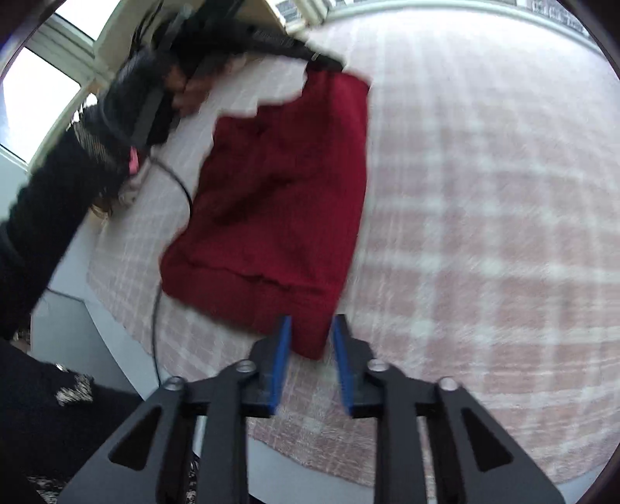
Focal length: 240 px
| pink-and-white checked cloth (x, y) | 484,232 |
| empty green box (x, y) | not found |
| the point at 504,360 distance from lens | 10.5 cm |
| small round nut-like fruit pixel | not in frame |
